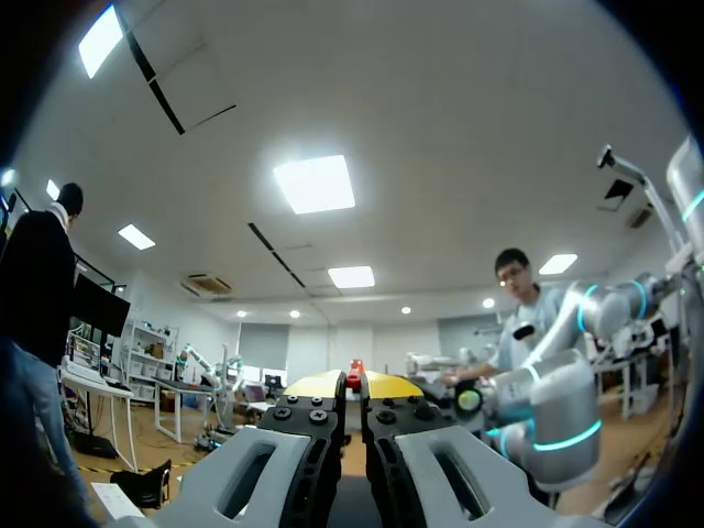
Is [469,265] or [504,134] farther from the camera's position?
[469,265]

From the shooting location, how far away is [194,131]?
1.216 meters

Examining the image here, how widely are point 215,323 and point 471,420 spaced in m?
6.171

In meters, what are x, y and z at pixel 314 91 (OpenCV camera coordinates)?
(-0.272, -1.136, 1.127)

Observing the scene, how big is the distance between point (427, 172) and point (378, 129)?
57.5 cm

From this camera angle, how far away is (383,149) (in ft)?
5.133

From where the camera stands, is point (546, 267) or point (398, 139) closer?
point (398, 139)

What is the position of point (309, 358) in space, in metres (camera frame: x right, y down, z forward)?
(-1.112, 2.008, 5.117)

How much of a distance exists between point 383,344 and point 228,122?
16.043 feet

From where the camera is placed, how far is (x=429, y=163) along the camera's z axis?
166.4cm

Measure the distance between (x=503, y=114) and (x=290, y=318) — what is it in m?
5.180

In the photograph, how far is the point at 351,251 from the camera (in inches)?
113.33

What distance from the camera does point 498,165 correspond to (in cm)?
158.3

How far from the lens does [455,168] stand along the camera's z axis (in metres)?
1.685

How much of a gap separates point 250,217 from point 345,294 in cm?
227.9

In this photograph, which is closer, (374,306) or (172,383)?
(172,383)

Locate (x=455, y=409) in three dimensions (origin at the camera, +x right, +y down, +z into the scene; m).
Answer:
(0.147, 0.206, 0.282)

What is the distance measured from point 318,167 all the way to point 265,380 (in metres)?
5.144

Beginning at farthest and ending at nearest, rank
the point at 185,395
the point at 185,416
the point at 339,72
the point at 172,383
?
the point at 185,395, the point at 185,416, the point at 172,383, the point at 339,72

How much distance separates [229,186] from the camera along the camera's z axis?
1804 millimetres

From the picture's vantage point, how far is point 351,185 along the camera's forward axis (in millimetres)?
1852

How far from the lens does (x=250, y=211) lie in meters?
2.143

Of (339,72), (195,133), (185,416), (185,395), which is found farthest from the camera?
(185,395)
